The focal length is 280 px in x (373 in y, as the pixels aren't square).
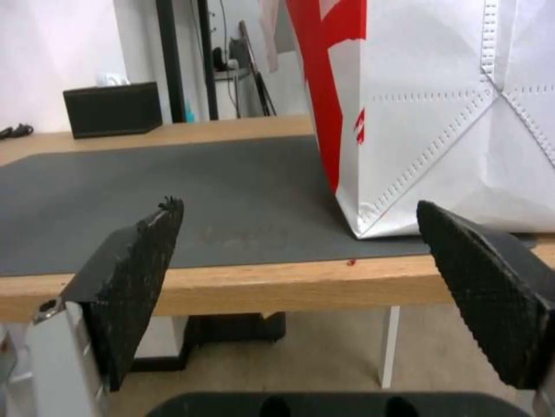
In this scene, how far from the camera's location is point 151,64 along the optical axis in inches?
39.56

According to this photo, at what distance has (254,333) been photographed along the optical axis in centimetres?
125.3

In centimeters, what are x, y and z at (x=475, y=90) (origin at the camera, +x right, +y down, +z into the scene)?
(16.0, -7.2, 23.0)

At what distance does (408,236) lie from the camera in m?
0.284

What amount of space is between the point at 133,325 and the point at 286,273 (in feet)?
0.582

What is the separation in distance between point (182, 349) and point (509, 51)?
1.251 meters

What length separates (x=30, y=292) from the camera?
256 millimetres

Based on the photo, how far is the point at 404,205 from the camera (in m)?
0.260

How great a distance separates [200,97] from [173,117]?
1.939 feet

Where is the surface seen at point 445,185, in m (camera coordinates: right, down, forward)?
(0.148, -0.015, 0.250)

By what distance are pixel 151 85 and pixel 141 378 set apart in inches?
34.34

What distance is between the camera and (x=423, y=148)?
246 millimetres

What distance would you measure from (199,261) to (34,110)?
0.942m

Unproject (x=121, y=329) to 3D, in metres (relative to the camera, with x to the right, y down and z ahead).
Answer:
(-0.045, 0.026, 0.078)

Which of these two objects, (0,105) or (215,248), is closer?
(215,248)

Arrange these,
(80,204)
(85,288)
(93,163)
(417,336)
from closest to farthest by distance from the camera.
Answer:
(85,288)
(80,204)
(93,163)
(417,336)

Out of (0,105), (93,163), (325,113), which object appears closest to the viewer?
(325,113)

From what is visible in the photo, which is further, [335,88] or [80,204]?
[80,204]

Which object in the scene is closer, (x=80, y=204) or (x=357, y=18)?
(x=357, y=18)

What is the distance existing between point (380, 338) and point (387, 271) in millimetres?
1089

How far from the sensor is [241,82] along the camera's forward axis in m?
2.155

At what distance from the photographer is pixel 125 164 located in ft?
1.733

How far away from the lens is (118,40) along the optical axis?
0.820 metres
